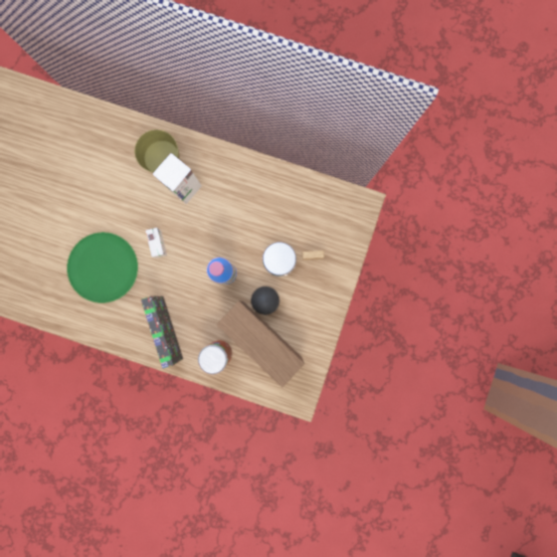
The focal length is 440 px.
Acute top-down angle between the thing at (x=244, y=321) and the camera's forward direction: 46°
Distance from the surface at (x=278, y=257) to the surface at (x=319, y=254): 4.1 in
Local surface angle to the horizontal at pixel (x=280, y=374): 0°
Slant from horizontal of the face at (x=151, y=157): 0°
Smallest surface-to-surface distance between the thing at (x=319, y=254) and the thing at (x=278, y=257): 0.6 in
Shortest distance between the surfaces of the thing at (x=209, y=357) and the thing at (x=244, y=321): 1.2 in
